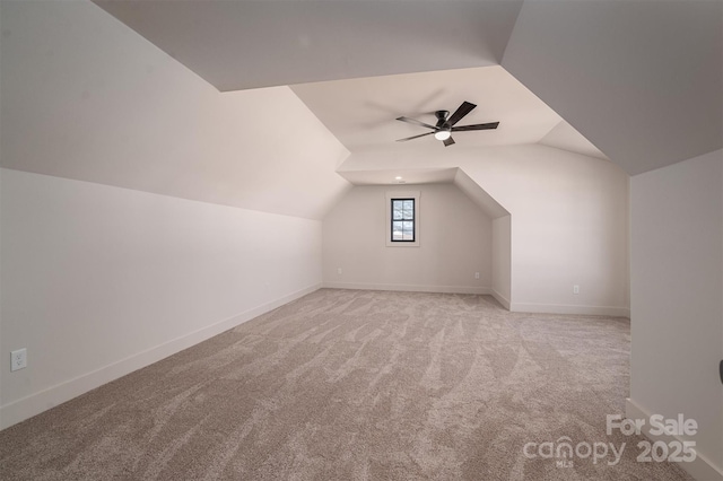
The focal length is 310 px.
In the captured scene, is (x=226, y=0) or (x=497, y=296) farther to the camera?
(x=497, y=296)

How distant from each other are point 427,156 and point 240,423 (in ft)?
14.2

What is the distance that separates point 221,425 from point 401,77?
297 cm

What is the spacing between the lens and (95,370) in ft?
7.72

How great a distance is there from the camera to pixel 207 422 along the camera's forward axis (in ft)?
6.23

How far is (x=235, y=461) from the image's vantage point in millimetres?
1580

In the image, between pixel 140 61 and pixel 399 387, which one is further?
pixel 399 387

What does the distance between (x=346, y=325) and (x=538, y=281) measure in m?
3.05

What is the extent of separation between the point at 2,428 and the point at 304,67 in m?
2.87

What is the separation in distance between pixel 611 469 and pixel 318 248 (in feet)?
19.3

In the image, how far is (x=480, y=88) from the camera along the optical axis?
9.69ft

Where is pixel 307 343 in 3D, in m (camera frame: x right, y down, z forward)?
(-0.58, 1.11, 3.31)

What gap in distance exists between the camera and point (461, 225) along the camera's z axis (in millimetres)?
6434

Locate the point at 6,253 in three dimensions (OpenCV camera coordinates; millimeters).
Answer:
(-2145, 78, 1857)

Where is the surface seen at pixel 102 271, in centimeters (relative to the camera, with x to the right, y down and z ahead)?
(-203, 24, 240)

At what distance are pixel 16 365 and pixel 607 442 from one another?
11.7 feet

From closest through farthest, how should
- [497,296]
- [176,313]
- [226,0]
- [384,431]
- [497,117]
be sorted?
1. [226,0]
2. [384,431]
3. [176,313]
4. [497,117]
5. [497,296]

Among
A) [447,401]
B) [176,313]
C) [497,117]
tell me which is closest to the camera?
[447,401]

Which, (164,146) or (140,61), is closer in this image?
(140,61)

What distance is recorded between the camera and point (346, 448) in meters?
1.68

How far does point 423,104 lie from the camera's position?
329 centimetres

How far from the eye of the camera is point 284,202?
4.93m

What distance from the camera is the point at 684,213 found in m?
1.51
